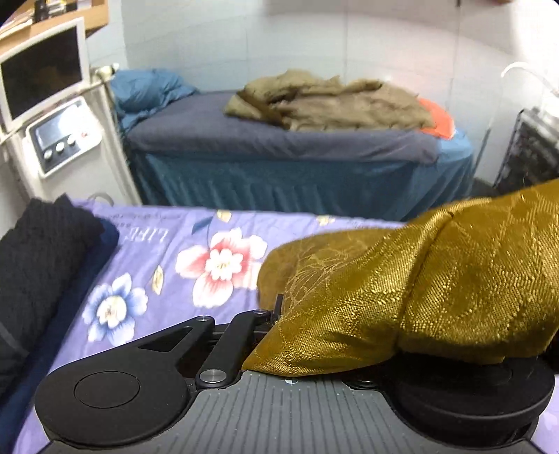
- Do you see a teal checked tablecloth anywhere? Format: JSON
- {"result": false}
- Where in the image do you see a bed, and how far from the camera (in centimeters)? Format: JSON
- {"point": [168, 276], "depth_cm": 40.4}
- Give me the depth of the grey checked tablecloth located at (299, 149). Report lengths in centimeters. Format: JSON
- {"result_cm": null}
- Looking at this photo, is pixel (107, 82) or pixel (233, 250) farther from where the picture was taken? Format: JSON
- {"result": "pixel (107, 82)"}
